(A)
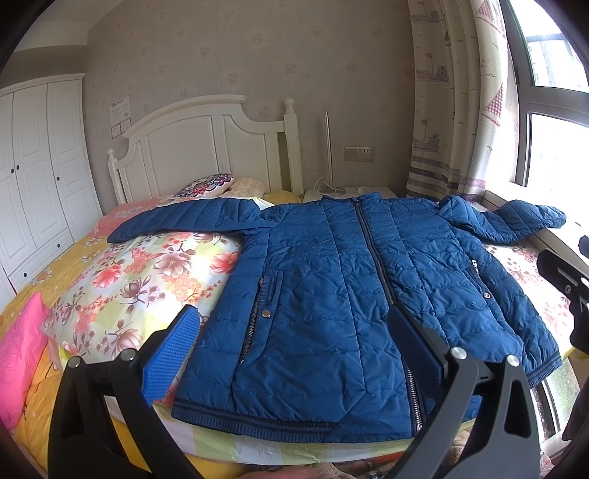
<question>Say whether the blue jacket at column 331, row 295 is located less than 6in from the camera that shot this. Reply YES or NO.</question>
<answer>NO</answer>
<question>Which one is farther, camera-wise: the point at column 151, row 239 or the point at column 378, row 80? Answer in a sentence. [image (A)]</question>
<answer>Out of the point at column 151, row 239 and the point at column 378, row 80, the one further from the camera is the point at column 378, row 80.</answer>
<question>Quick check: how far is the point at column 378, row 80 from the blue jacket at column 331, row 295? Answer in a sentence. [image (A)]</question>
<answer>The point at column 378, row 80 and the blue jacket at column 331, row 295 are 51in apart.</answer>
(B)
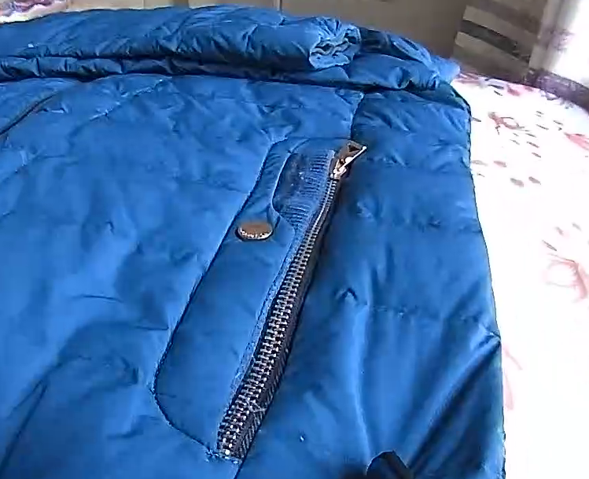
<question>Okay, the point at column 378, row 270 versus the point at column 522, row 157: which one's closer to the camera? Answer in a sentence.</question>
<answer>Comparing the point at column 378, row 270 with the point at column 522, row 157, the nearer to the camera is the point at column 378, row 270.</answer>
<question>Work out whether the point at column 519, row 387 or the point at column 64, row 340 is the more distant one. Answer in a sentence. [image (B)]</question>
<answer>Of the pair the point at column 519, row 387 and the point at column 64, row 340, the one farther out is the point at column 519, row 387.</answer>
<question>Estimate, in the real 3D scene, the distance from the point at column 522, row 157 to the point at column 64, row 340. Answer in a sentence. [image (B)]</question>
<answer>The 3D distance between the point at column 522, row 157 and the point at column 64, row 340 comes to 14in.</answer>
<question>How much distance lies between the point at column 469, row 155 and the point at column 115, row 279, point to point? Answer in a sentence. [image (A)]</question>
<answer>The segment joining the point at column 469, row 155 and the point at column 115, row 279 has a length of 41in.</answer>
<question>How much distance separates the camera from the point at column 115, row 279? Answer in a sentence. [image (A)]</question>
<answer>The point at column 115, row 279 has a depth from the camera of 14in.</answer>
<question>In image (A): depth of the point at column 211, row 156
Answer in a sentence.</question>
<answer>The point at column 211, row 156 appears at a camera distance of 51in.</answer>
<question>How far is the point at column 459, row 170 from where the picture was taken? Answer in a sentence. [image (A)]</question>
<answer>The point at column 459, row 170 is at a depth of 28in.</answer>
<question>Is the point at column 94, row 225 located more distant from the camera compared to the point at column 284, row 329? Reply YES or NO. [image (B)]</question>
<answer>YES</answer>
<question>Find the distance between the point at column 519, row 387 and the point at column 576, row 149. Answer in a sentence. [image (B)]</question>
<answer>The direct distance between the point at column 519, row 387 and the point at column 576, row 149 works out to 13in.</answer>
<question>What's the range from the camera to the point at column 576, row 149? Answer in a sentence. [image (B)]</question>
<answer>In camera coordinates, the point at column 576, row 149 has a depth of 16in.</answer>
